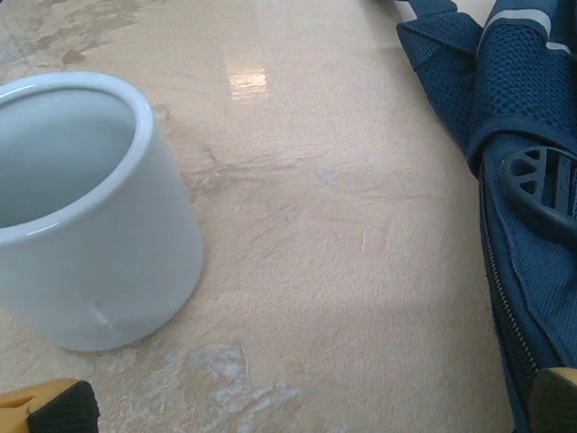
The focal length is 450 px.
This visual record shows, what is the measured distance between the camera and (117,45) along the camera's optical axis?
333 mm

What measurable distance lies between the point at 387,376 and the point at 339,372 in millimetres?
17

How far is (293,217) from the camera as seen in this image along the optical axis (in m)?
0.212

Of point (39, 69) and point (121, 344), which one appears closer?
point (121, 344)

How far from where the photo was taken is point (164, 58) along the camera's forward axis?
31.4 centimetres

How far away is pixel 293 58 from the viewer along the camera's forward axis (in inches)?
11.74

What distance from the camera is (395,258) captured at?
0.191 m

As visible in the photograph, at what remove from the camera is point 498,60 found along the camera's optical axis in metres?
0.204

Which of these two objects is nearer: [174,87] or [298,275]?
[298,275]

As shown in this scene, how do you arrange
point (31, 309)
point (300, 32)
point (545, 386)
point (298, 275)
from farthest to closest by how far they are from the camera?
point (300, 32), point (298, 275), point (31, 309), point (545, 386)

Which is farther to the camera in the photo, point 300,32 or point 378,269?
point 300,32

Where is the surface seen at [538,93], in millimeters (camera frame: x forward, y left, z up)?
(187, -106, 52)

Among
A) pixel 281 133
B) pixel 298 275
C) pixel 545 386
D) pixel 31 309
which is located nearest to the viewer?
pixel 545 386

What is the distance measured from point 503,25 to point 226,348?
19.8 centimetres

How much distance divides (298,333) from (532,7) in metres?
0.195

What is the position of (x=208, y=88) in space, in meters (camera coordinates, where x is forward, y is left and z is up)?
(0.285, 0.050, 0.080)

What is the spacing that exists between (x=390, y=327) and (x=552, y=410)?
0.292ft

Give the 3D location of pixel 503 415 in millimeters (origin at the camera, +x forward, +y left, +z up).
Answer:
(146, -73, -67)

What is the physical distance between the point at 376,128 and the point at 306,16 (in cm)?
13.7

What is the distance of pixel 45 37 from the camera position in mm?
352

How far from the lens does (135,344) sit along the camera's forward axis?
0.179 meters

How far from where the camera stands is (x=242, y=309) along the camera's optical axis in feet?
0.601

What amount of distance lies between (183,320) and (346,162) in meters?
0.112
